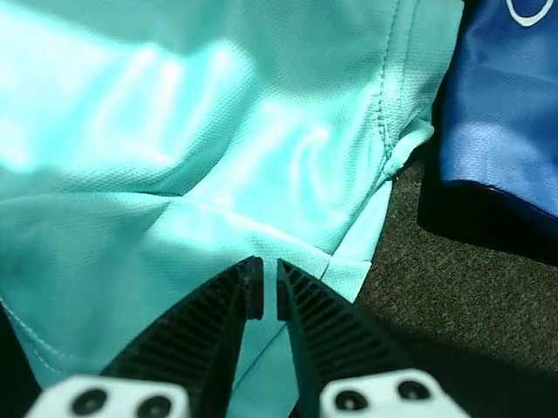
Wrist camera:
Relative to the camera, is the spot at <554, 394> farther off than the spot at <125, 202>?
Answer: yes
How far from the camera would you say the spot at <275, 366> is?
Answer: Estimated at 17.0 cm.
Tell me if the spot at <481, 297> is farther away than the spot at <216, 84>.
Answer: yes
